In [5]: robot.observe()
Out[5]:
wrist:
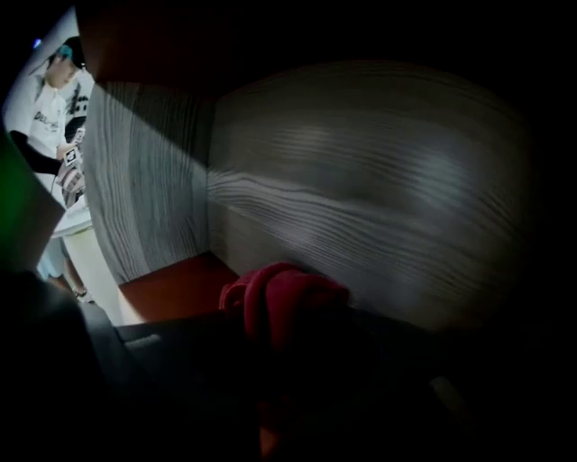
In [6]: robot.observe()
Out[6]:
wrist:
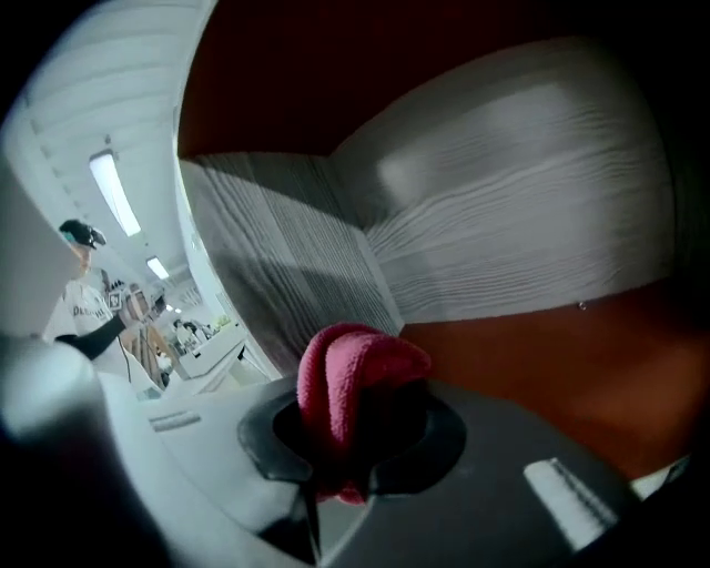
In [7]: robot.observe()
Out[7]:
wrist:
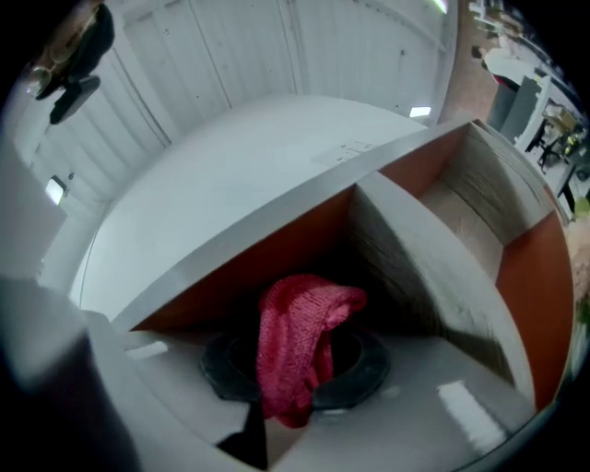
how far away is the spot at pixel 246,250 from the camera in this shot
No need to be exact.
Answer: Around 4 centimetres.
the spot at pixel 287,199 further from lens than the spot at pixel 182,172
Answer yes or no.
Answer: No.
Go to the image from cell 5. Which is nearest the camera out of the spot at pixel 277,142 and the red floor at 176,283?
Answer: The spot at pixel 277,142.
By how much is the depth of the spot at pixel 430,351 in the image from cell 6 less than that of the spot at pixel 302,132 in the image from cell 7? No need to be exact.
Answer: 25 centimetres.
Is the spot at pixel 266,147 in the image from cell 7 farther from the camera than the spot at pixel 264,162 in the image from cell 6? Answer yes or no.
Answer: Yes.
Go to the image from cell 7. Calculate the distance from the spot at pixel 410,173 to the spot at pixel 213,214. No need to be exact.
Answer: Around 30 centimetres.
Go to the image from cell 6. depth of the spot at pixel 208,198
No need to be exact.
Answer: Around 7 centimetres.
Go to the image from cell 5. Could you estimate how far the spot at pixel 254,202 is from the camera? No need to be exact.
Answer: Around 11 centimetres.
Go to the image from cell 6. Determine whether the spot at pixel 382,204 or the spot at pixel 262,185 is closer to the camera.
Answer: The spot at pixel 262,185.
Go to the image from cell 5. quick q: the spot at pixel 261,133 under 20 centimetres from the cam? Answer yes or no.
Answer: Yes.
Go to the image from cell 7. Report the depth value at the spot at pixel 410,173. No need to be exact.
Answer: Around 7 centimetres.
